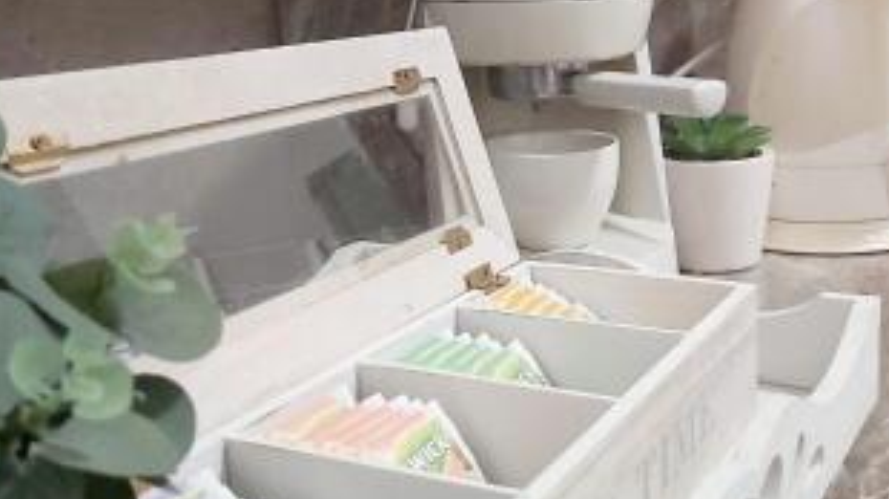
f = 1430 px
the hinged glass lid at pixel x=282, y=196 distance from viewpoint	648 millimetres
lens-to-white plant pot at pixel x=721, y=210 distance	924 millimetres
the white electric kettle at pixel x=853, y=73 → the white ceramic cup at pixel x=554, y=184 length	262 millimetres
